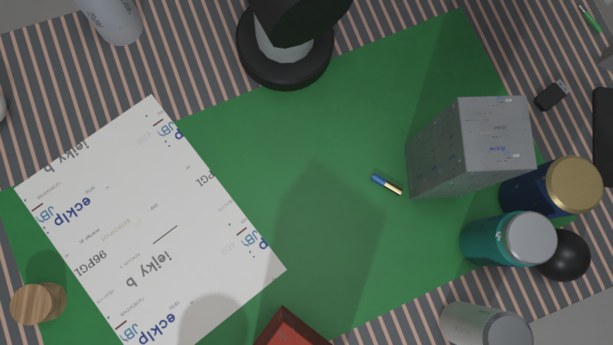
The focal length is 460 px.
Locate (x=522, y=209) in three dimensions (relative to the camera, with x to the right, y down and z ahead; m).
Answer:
(0.268, 0.046, 0.574)

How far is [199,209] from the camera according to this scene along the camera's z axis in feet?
1.97

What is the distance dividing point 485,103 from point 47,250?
0.54 metres

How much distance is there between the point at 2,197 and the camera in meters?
0.59

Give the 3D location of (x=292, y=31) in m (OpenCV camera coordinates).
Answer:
(-0.015, -0.147, 0.482)

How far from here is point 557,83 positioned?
2.148 feet

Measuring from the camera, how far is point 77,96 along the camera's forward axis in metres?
0.62

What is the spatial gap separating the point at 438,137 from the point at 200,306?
1.151ft

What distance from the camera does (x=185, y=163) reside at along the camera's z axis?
61.0 centimetres

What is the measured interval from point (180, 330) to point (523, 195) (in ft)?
1.47

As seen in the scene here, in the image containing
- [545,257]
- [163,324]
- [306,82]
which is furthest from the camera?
[306,82]

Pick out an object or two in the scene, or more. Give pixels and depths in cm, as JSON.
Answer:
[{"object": "battery", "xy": [386, 184], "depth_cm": 61.0}, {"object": "plug", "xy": [551, 96], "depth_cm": 64.7}, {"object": "can", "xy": [484, 326], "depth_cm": 46.8}]

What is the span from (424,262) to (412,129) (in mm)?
180

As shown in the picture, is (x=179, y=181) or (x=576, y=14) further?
(x=576, y=14)

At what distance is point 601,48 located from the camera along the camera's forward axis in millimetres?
681

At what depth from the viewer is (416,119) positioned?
0.64 metres

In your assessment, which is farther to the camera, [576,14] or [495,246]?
[576,14]

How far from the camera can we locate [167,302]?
57.5cm
